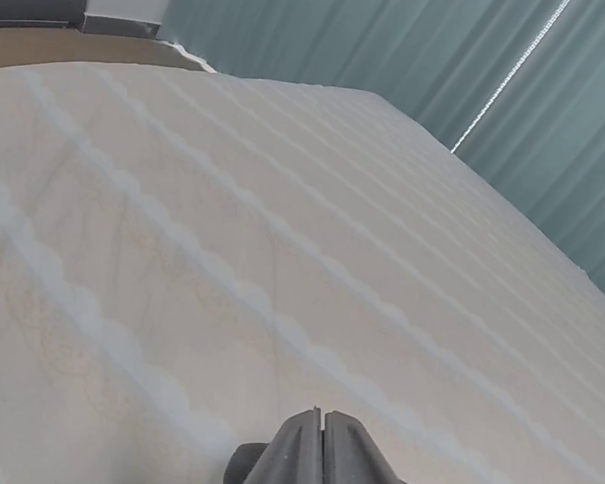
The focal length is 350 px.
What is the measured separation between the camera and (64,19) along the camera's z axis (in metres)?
1.270

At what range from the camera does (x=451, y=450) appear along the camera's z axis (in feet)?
0.596

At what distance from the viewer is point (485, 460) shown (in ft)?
0.607

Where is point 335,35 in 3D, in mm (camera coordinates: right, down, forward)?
(134, -887, 1362)

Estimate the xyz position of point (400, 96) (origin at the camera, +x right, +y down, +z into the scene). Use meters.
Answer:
(0.392, -0.593, 1.320)

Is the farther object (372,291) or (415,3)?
(415,3)

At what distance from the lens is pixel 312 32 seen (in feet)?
4.597

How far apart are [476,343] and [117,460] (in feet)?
0.924

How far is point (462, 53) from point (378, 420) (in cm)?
138.8

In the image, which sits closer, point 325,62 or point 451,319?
point 451,319

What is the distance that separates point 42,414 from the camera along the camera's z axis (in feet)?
0.344

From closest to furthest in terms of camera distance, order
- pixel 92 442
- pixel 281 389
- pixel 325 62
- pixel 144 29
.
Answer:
pixel 92 442, pixel 281 389, pixel 325 62, pixel 144 29

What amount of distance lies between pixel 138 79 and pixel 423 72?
1227 mm

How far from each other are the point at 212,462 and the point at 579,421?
36.7 centimetres

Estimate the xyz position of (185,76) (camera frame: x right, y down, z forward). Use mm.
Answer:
(-147, -204, 397)

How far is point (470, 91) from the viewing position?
3.869 feet

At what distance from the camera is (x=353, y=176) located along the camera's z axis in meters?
0.421

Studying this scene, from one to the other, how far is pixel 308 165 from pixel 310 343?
23.0cm

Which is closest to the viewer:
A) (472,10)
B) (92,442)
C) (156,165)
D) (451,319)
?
(92,442)

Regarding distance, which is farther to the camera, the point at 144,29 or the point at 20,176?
the point at 144,29

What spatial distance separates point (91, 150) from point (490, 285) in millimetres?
434

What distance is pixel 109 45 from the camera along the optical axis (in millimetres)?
1427

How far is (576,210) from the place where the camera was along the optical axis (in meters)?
1.125
